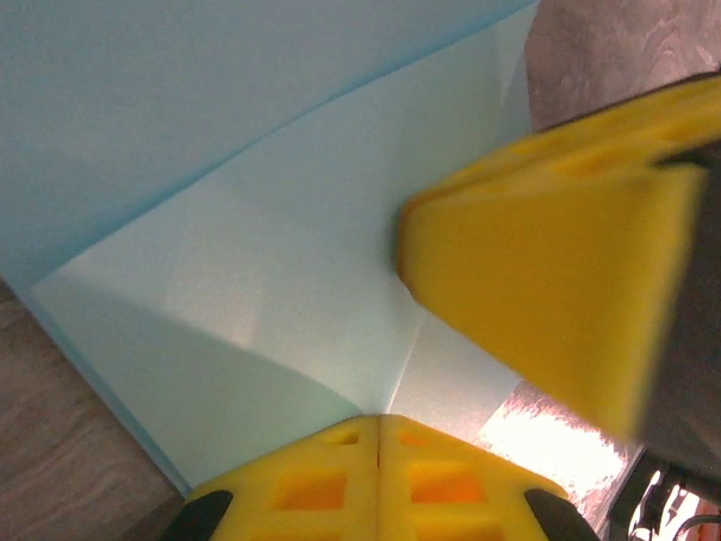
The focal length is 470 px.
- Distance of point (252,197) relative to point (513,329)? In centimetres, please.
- 4.0 cm.
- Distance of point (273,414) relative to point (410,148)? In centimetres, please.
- 4.9 cm.
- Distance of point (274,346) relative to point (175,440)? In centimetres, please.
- 1.8 cm.
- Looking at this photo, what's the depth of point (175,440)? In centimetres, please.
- 6.4 cm.
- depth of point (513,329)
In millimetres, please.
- 64 mm.
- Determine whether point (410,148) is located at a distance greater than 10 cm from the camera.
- Nope.
